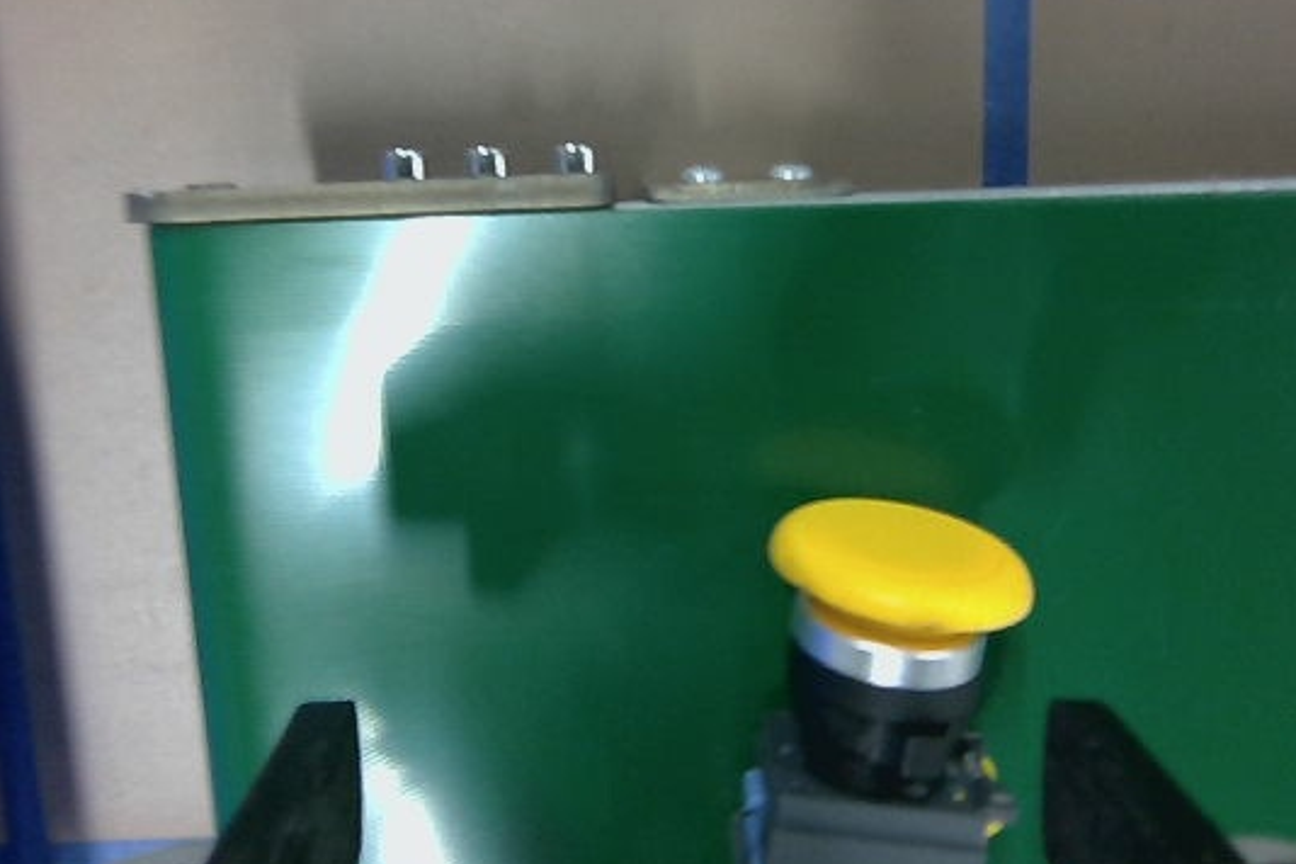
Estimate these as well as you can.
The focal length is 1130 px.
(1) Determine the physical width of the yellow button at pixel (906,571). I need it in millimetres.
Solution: 23 millimetres.
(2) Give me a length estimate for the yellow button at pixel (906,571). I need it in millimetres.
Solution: 44 millimetres.
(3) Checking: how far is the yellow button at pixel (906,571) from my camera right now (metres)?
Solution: 0.184 metres.
